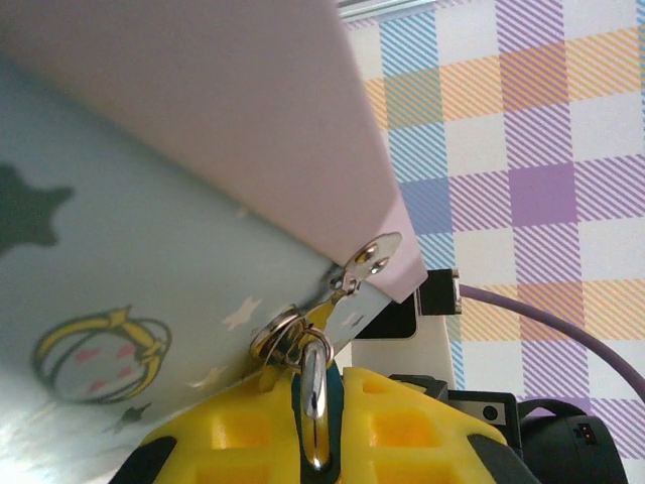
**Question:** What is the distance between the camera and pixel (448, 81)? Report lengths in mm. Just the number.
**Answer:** 627

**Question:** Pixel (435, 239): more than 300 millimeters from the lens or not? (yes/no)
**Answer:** Yes.

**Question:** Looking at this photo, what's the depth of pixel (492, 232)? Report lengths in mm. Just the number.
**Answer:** 617

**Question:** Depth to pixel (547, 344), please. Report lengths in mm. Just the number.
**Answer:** 599

